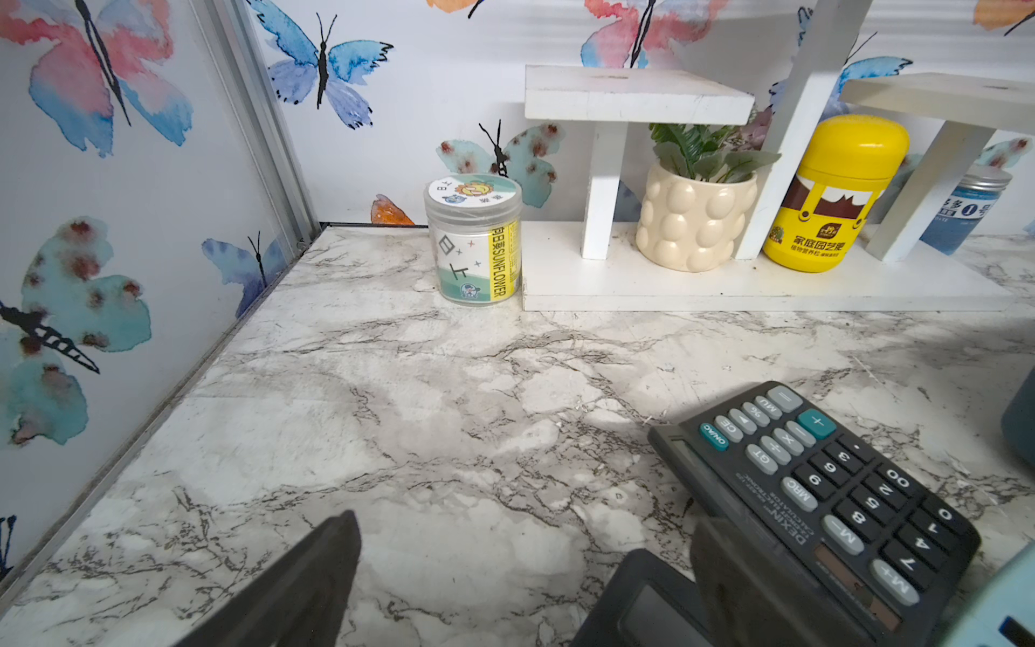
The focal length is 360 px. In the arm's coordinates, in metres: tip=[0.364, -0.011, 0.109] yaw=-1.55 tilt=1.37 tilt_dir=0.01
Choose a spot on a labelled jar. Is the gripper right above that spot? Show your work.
Labelled jar: at (474, 241)
Going straight down, the gripper lands: below the picture
Error right in the picture ≈ -0.037 m
Error up in the picture ≈ 0.230 m
Picture right, in the arm's axes = (cos(yaw), sin(yaw)) = (cos(-1.55), sin(-1.55)) = (0.021, -1.000)
Picture up, in the arm's axes = (-sin(yaw), cos(yaw)) = (1.000, 0.021)
Move = error right · picture right + error up · picture up = -0.037 · (0.021, -1.000) + 0.230 · (1.000, 0.021) = (0.229, 0.042) m
Target = tip + move = (0.364, -0.011) + (0.229, 0.042) = (0.593, 0.031) m
Length of the move = √(0.229² + 0.042²) = 0.233 m
Lined up (within 0.02 m)? 0.233 ≥ 0.02, so no
